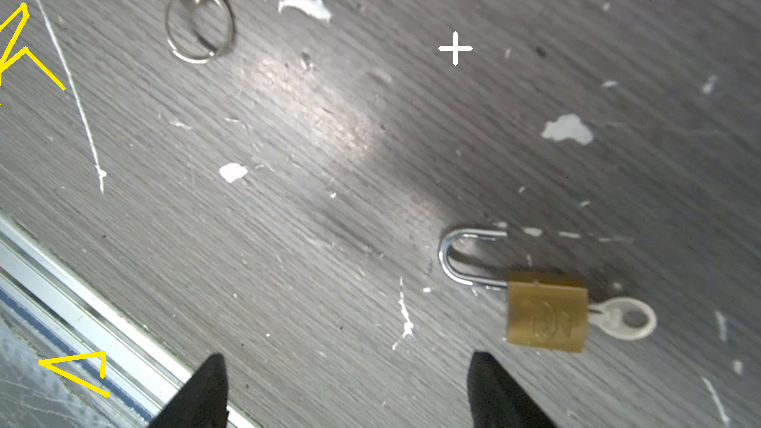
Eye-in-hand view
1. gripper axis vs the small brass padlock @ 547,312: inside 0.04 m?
no
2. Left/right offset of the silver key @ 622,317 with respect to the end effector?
0.079 m right
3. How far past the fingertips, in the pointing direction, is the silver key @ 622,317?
0.011 m
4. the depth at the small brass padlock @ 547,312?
0.100 m
